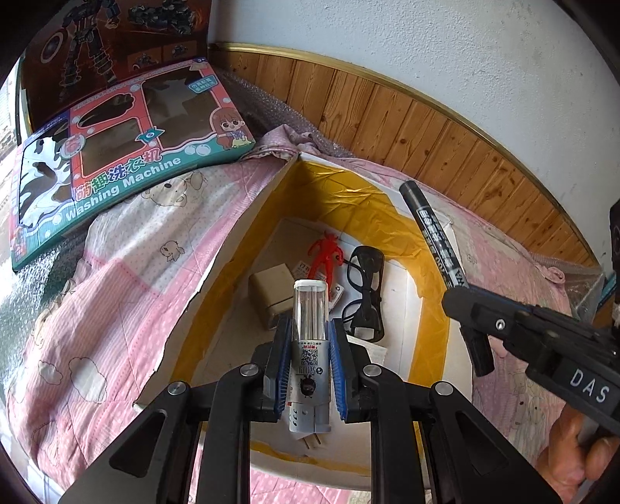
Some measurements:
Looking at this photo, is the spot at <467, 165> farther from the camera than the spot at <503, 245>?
No
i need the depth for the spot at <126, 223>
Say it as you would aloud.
Twenty-five centimetres
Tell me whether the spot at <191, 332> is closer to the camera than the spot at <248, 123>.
Yes
